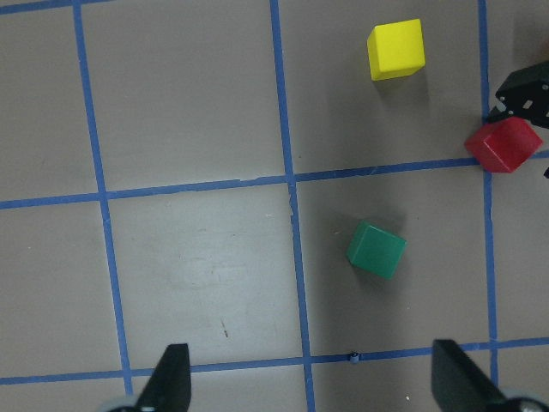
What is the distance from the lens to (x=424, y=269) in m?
0.503

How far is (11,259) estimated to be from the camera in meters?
0.517

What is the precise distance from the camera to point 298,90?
1.585 feet

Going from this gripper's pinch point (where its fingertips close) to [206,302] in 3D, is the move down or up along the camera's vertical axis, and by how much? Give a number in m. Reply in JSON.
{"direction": "down", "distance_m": 0.066}

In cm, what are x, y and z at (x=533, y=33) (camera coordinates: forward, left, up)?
(46.9, -30.4, 20.6)

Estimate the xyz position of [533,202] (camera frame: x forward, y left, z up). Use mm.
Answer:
(490, -318, 7)

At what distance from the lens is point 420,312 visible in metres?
0.509

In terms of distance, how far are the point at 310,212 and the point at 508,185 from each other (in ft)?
0.805

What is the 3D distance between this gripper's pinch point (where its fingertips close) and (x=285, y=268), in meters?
0.348

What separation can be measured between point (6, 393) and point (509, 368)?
0.673 metres

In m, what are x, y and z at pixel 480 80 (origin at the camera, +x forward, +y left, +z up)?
(0.476, -0.245, 0.153)

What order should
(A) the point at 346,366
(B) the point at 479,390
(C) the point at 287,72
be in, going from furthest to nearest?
(A) the point at 346,366 → (C) the point at 287,72 → (B) the point at 479,390

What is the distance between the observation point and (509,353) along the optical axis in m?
0.511

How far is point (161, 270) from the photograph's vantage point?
1.684 ft

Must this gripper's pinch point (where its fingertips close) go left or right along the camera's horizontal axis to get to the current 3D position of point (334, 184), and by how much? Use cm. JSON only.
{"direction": "right", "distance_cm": 6.0}

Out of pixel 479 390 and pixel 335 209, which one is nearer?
pixel 479 390

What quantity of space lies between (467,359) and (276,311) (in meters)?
0.400

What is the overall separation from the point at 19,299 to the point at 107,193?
7.39 inches

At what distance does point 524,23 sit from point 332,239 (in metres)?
0.343

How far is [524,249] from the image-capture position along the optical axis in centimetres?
49.7

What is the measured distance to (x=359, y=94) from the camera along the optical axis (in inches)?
18.98

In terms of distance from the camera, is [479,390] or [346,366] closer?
[479,390]

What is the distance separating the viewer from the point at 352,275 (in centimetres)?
50.6

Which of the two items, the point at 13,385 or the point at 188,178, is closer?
the point at 188,178

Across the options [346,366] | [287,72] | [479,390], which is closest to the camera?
[479,390]

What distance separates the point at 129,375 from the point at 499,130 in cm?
54.6

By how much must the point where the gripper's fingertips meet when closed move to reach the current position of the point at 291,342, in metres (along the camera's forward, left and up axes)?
(0.358, -0.006, -0.119)
